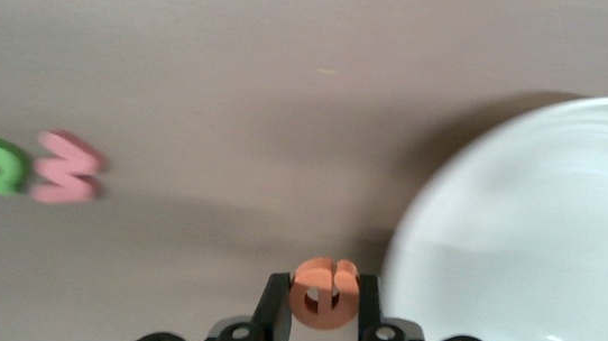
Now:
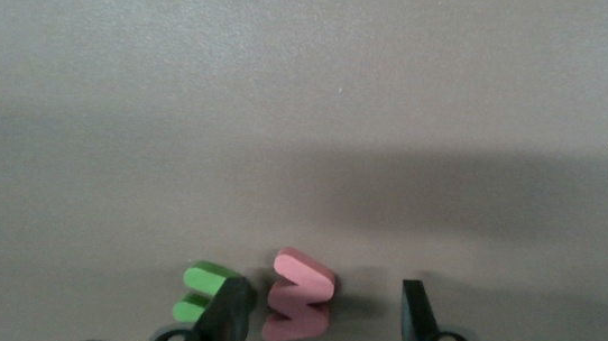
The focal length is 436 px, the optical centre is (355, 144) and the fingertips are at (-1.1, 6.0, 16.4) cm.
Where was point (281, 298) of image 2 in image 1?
[51, 169]
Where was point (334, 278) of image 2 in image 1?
[103, 158]
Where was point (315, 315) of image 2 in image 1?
[81, 185]
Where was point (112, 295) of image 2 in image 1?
out of view
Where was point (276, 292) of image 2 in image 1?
[47, 163]
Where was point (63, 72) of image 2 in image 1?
out of view
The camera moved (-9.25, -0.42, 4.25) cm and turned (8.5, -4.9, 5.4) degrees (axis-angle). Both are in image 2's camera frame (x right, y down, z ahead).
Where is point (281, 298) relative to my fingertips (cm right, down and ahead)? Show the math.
Match in image 1: (51, 169)
Lens distortion: small
With the camera's turn undone = (51, 169) rotated by (-8.5, 4.9, -5.4) degrees = (104, 258)
Parallax in x = 104 - 281 = -177 px
Pixels from centre = 104 - 355 = -251 px
Depth = (focal length * move right - pixels from centre * move ahead) / parallax = (436 * (-9.25) - (-251) * 4.25) / (-177) = (-4033 - (-1066.75)) / (-177) = -2966.25 / (-177) = 16.8 cm
Right of the camera = (x - centre x) * depth / focal length = (281 - 355) * 16.8 / 436 = -2.9 cm
Down from the camera = (y - centre y) * depth / focal length = (298 - 144) * 16.8 / 436 = 5.9 cm
Offset = (right, down, depth) - fingertips = (-2.9, 5.9, 16.8) - (-1.1, 6.0, 16.4) = (-1.8, -0.1, 0.4) cm
If I closed now, would that point be between the fingertips? yes
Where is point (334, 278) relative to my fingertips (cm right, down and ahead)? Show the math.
Match in image 1: (103, 158)
Lens distortion: small
With the camera's turn undone = (103, 158) rotated by (-8.5, 4.9, -5.4) degrees = (152, 243)
Parallax in x = 152 - 334 = -182 px
Pixels from centre = 152 - 355 = -203 px
Depth = (focal length * move right - pixels from centre * move ahead) / parallax = (436 * (-9.25) - (-203) * 4.25) / (-182) = (-4033 - (-862.75)) / (-182) = -3170.25 / (-182) = 17.4 cm
Right of the camera = (x - centre x) * depth / focal length = (334 - 355) * 17.4 / 436 = -0.8 cm
Down from the camera = (y - centre y) * depth / focal length = (278 - 144) * 17.4 / 436 = 5.3 cm
Offset = (right, down, depth) - fingertips = (-0.8, 5.3, 17.4) - (-1.1, 6.0, 16.4) = (0.3, -0.7, 1.0) cm
If I closed now, would that point be between the fingertips? maybe
